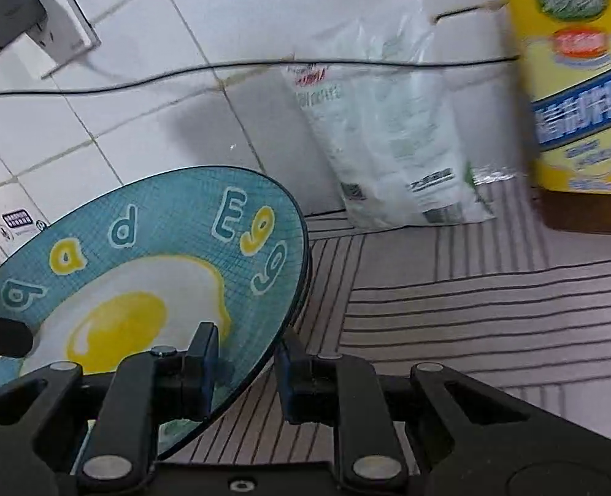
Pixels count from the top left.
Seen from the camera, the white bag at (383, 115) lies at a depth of 26.4 cm.
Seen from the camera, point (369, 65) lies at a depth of 25.6 cm.
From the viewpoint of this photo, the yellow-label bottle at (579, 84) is 19.3 cm away.
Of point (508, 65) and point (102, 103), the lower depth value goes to point (508, 65).
